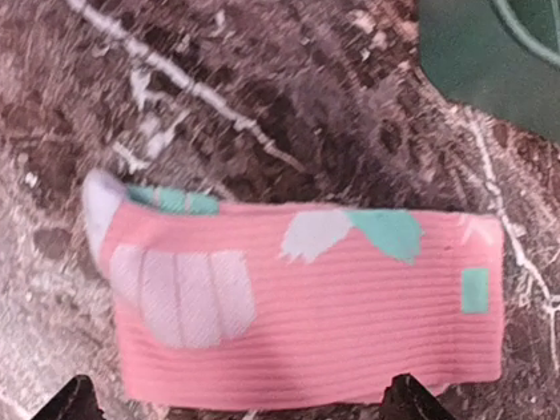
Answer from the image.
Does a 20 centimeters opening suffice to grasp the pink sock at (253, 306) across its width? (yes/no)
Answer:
yes
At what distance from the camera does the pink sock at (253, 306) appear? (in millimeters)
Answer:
Roughly 177 millimeters from the viewpoint.
